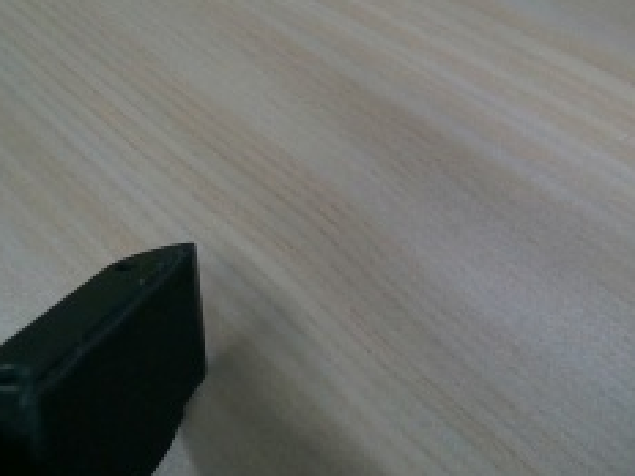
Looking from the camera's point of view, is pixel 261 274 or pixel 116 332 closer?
pixel 116 332

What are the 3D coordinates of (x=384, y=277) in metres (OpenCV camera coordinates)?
(0.013, 0.007, 0.112)

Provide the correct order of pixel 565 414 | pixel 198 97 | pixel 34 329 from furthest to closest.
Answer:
pixel 198 97 → pixel 565 414 → pixel 34 329

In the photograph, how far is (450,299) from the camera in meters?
0.107

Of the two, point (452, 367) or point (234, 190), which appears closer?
point (452, 367)

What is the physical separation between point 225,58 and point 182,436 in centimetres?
8.3

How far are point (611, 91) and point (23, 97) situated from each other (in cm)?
13.2

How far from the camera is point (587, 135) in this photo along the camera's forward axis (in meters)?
0.117

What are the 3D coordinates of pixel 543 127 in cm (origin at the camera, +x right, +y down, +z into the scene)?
(4.8, -2.3, 11.9)

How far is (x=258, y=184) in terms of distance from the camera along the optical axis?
0.410 ft

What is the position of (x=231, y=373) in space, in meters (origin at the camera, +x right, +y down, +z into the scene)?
(-0.015, 0.024, 0.109)

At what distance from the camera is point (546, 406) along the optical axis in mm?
96

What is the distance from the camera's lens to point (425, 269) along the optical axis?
11.1 cm

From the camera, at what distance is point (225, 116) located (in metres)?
0.134

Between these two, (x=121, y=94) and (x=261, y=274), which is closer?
(x=261, y=274)

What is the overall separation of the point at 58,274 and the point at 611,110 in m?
0.117

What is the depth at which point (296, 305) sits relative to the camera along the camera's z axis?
0.112m

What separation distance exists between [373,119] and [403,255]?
1.29 inches

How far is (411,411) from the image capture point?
0.329ft

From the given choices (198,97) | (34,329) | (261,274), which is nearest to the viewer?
(34,329)

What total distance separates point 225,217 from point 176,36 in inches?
2.04

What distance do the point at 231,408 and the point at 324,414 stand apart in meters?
0.016

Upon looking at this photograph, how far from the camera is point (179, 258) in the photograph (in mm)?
86
